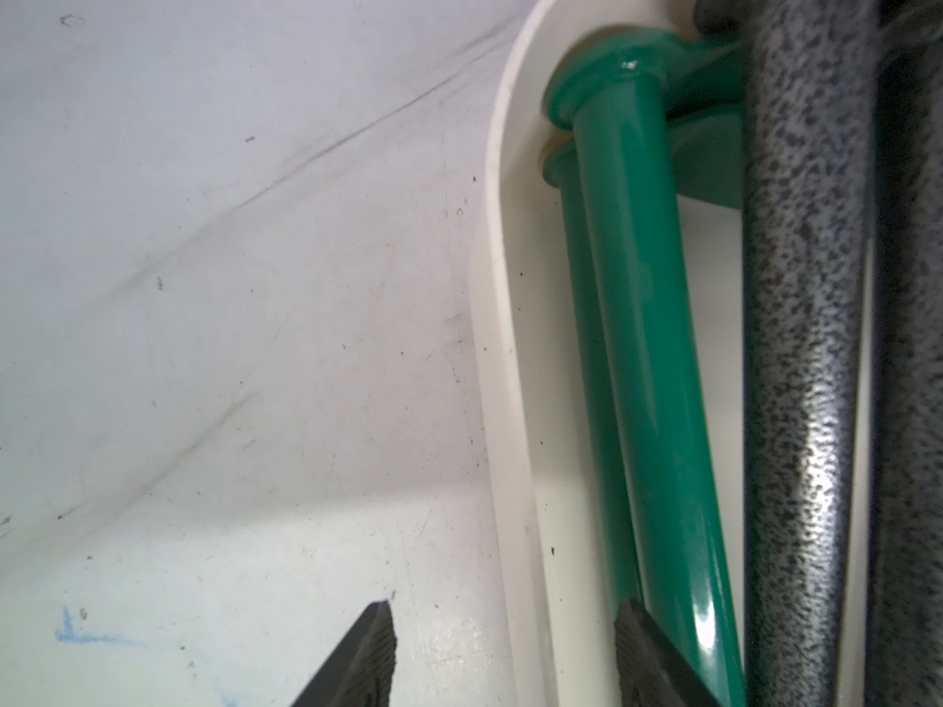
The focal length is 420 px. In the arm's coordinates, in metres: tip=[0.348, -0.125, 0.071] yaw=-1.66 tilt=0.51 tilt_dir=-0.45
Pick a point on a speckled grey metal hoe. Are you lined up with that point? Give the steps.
Speckled grey metal hoe: pixel (809, 40)
Going straight down, the gripper lands at: (455, 532)
Gap right in the image ~ 0.049 m
Gap up in the image ~ 0.103 m
Image right, in the arm's axes = (cos(yaw), sin(yaw)) = (cos(-1.66), sin(-1.66)) = (-0.089, -0.996)
Image up, in the arm's axes = (-sin(yaw), cos(yaw)) = (0.996, -0.089)
Move = gap right * image right + gap up * image up = 0.049 * (-0.089, -0.996) + 0.103 * (0.996, -0.089) = (0.098, -0.058) m
Goal = tip + move = (0.348, -0.125) + (0.098, -0.058) = (0.446, -0.183) m
Distance to move = sqrt(0.098**2 + (-0.058)**2) = 0.114 m
Lined up (within 0.02 m)? 0.114 >= 0.02, so no
